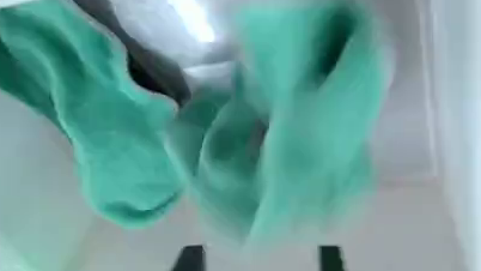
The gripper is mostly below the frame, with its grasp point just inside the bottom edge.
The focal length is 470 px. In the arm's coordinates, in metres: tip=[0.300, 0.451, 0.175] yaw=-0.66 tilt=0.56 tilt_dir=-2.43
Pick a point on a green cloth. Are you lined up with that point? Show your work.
Green cloth: pixel (40, 50)
Where the gripper would land: (302, 57)
Gap right in the image ≈ -0.163 m
Gap up in the image ≈ -0.010 m
Image right, in the arm's axes = (cos(yaw), sin(yaw)) = (cos(-0.66), sin(-0.66)) = (0.790, -0.613)
Image up, in the arm's axes = (-sin(yaw), cos(yaw)) = (0.613, 0.790)
Move = gap right × image right + gap up × image up = -0.163 × (0.790, -0.613) + (-0.010) × (0.613, 0.790) = (-0.135, 0.092) m
Goal = tip + move = (0.300, 0.451) + (-0.135, 0.092) = (0.165, 0.543) m
Distance to move = √((-0.135)² + 0.092²) = 0.163 m
Lined up (within 0.02 m)? 0.163 ≥ 0.02, so no
